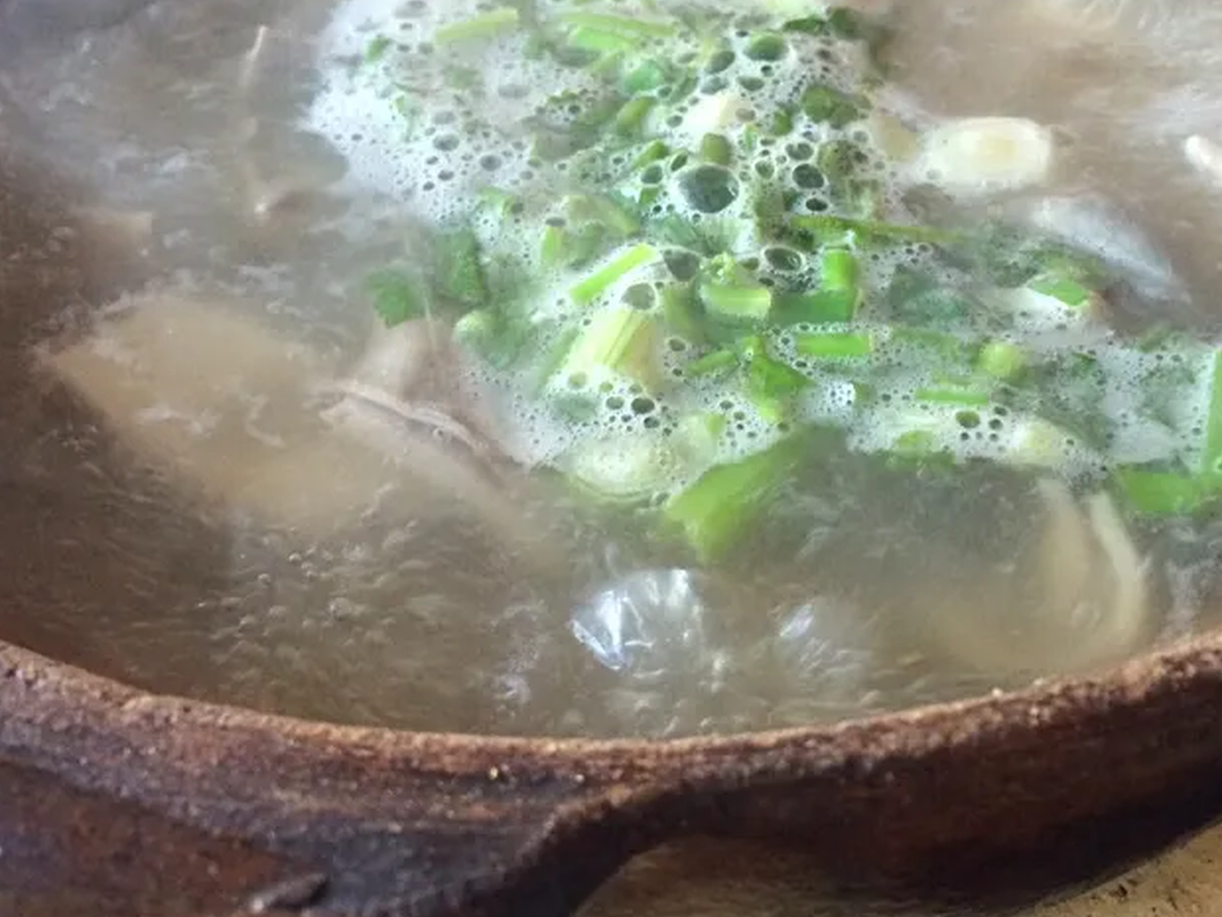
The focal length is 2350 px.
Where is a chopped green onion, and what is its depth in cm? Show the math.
Pixel: (730, 499)
Opposite edges: (684, 537), (797, 442)
Apparent span = sqrt((797 - 684)**2 + (537 - 442)**2) = 148 px
Actual span ~ 1.8 cm
Depth = focal length * actual span / apparent span = 2350 * 1.8 / 148 = 28.6 cm
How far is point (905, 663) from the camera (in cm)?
26.8
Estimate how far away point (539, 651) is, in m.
0.269
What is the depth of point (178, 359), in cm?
30.2
